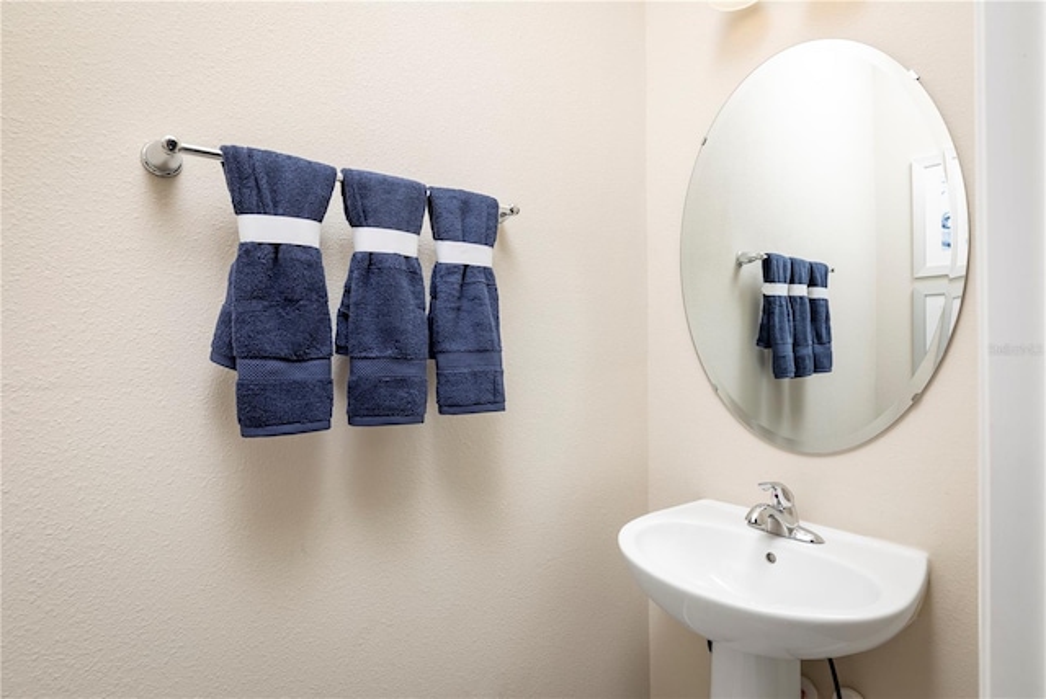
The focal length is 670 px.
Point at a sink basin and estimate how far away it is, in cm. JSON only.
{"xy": [772, 582], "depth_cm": 119.6}
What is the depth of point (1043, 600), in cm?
39.2
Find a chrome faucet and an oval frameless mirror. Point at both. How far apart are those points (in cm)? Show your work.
Chrome faucet: at (780, 515), depth ≈ 121.4 cm
Oval frameless mirror: at (842, 213), depth ≈ 121.9 cm
Gap in the image plane ≈ 56.4 cm
Depth gap = 121.9 - 121.4 = 0.5 cm
Straight-line distance = √(gap in the image plane² + depth gap²) = √(56.4² + 0.5²) = 56.4 cm
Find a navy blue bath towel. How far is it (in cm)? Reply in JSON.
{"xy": [277, 293], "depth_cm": 92.5}
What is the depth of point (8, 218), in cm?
84.7
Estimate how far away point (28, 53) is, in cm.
85.8
